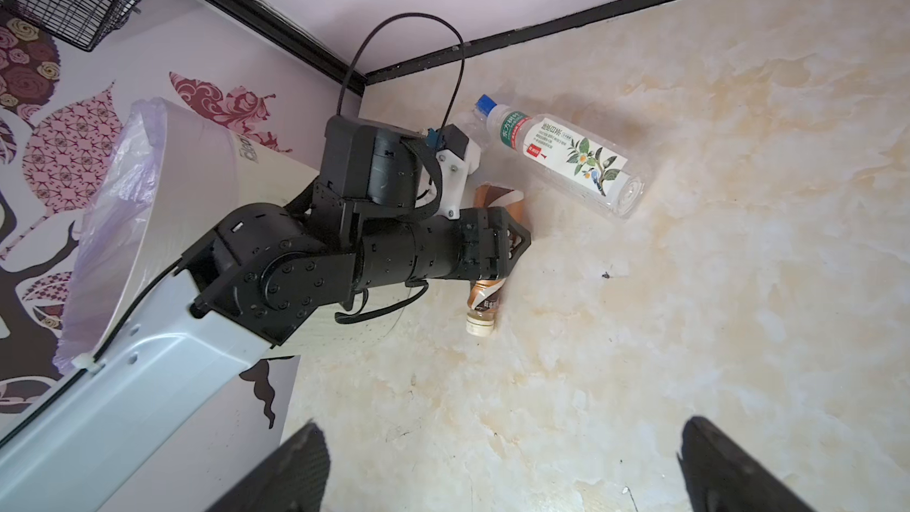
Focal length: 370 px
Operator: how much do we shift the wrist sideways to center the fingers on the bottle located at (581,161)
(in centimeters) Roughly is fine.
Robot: It comes to 8 centimeters to the right.
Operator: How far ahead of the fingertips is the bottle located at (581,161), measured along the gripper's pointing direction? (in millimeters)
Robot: Roughly 282 millimeters ahead of the tips.
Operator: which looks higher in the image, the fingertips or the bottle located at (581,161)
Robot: The bottle located at (581,161) is higher in the image.
